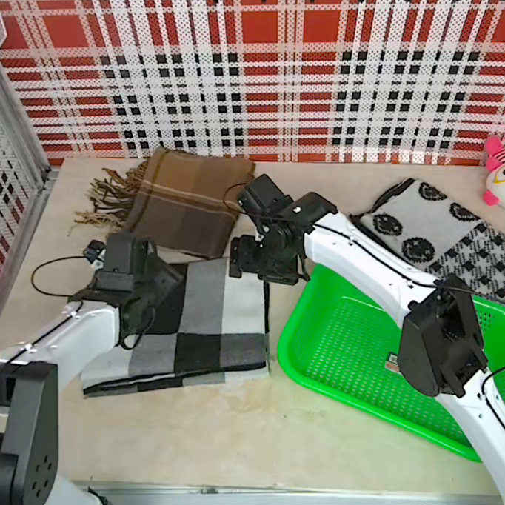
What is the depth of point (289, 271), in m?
0.902
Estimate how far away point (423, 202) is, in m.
1.115
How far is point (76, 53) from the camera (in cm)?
104.9
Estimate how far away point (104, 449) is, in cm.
85.8
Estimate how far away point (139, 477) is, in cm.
82.3
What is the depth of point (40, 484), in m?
0.467
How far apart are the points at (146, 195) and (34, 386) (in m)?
0.717
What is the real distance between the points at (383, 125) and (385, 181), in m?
0.127
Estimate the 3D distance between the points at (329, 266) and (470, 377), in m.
0.217
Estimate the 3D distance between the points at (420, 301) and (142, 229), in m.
0.645
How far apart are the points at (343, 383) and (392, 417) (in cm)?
13.6
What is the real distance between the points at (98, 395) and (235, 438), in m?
0.239
